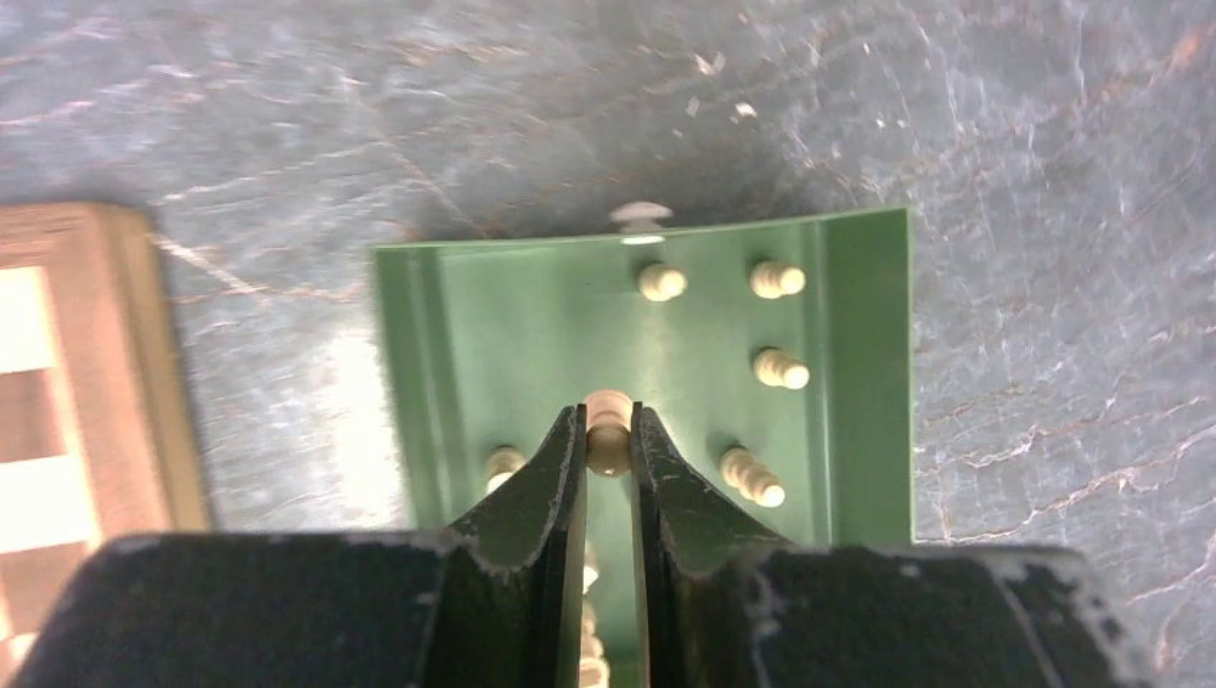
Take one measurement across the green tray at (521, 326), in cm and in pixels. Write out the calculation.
True size ≈ 19.4 cm
Opposite edges: (389, 379), (910, 376)
Apparent size = √((910 − 389)² + (379 − 376)²) = 521 px
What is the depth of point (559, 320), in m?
0.260
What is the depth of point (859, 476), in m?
0.266
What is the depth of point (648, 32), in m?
0.255
